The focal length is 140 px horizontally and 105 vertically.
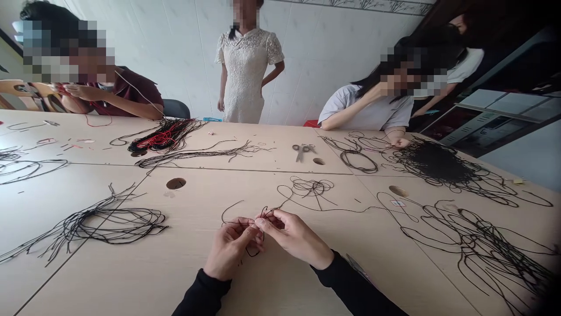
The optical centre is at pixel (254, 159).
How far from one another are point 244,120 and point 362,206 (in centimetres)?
116.2

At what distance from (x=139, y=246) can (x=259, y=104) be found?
4.136 feet

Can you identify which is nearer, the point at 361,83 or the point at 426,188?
the point at 426,188

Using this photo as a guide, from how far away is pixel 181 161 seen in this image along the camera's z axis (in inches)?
20.06

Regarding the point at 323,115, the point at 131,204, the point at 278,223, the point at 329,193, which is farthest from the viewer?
the point at 323,115

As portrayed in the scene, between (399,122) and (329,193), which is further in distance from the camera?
(399,122)

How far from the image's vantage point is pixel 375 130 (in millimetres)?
894

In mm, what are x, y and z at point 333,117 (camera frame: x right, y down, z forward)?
(443, -309, 775)

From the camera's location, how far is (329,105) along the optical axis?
79.4cm

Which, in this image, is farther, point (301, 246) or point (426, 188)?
point (426, 188)

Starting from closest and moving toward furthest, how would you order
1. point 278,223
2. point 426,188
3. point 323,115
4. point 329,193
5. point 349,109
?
point 278,223 → point 329,193 → point 426,188 → point 349,109 → point 323,115

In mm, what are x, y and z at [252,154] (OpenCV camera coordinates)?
(-7, -24, 572)

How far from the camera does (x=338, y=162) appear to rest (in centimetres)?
56.6

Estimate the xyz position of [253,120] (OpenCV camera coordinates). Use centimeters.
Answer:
(-1.1, -47.4, 130.7)

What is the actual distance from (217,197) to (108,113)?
93.9cm

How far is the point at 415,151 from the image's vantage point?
681 millimetres

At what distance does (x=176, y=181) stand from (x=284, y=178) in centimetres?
34.1

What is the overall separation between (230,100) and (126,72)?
0.615 meters

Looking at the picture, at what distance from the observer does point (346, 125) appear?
0.862 m

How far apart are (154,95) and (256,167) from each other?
32.12 inches

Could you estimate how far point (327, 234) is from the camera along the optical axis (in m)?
0.315

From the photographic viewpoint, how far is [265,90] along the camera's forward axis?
1.732 meters

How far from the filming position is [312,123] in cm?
158.9
